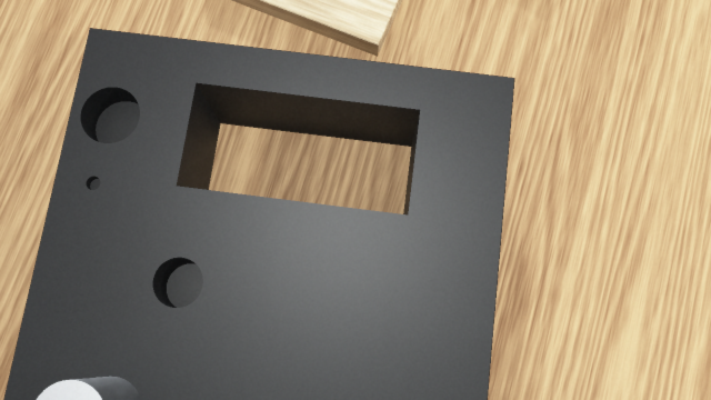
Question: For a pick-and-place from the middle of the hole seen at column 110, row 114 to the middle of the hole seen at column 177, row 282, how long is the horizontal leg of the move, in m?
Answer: 0.087

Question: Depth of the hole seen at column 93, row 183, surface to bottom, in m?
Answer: 0.005

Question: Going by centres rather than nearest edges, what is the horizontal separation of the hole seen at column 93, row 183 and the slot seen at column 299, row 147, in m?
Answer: 0.097

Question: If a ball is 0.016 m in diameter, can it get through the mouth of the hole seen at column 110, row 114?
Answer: yes

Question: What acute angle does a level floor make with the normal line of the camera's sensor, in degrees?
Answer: 77

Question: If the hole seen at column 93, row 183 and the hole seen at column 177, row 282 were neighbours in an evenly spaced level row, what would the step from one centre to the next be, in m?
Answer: 0.062

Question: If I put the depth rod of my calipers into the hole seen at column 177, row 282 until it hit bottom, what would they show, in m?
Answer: 0.022

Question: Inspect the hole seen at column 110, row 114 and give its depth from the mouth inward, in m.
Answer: 0.019

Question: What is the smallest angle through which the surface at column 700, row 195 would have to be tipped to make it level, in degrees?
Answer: 0

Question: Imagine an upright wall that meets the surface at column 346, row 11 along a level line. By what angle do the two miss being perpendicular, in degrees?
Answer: 0

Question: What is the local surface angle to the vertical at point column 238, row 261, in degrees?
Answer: 90

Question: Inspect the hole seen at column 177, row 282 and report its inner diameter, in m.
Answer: 0.023

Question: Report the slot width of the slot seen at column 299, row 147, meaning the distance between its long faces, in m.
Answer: 0.051

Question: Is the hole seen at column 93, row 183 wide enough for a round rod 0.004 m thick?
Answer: yes

